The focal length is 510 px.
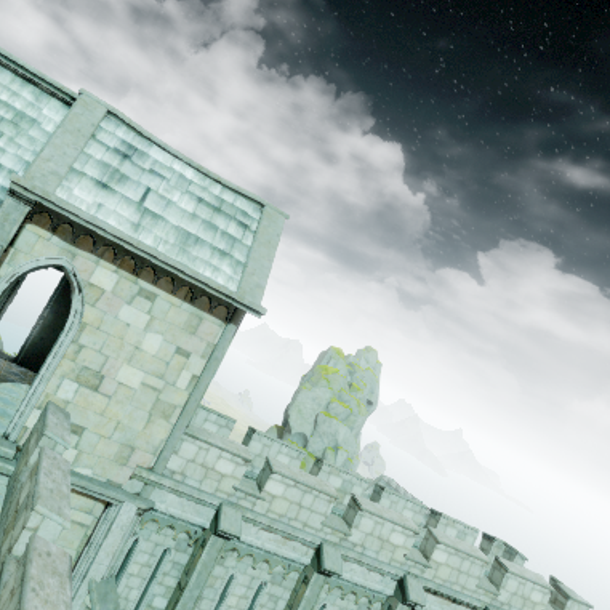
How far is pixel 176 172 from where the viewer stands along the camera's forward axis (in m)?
13.3

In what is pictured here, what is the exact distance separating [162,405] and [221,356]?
77.4 inches

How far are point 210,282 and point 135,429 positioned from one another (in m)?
4.23

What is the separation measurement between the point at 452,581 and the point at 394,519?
322 centimetres

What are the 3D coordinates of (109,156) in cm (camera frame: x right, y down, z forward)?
(-497, -377, 1214)

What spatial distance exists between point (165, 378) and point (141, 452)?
1.93 metres

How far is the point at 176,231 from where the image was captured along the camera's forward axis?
1272 cm

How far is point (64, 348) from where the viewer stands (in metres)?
12.1

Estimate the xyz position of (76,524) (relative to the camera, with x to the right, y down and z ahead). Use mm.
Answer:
(-5701, 5315, 12984)

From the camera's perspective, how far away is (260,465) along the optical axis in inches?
738

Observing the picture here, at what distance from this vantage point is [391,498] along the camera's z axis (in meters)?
21.4

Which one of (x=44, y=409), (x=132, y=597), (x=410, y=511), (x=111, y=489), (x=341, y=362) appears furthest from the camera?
(x=341, y=362)

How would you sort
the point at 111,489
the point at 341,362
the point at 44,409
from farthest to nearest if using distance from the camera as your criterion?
the point at 341,362, the point at 111,489, the point at 44,409

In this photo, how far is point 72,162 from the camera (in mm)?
11436

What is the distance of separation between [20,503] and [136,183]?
24.2 ft

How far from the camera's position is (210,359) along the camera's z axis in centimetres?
1379

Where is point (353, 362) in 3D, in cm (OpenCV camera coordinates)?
(599, 724, 7149)

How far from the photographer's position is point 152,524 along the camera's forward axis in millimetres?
14047

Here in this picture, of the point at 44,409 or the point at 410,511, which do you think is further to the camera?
the point at 410,511

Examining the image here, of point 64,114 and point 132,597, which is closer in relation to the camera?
point 64,114

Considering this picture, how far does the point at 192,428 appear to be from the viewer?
559 inches

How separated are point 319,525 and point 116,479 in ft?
20.1

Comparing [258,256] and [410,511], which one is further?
[410,511]
